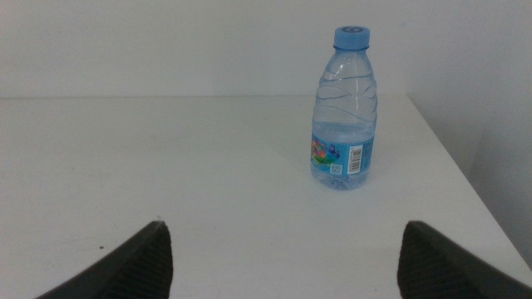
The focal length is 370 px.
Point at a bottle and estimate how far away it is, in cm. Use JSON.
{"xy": [344, 116], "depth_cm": 35.8}
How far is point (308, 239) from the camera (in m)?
0.343
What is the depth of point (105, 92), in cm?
63.3
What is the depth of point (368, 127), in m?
0.366
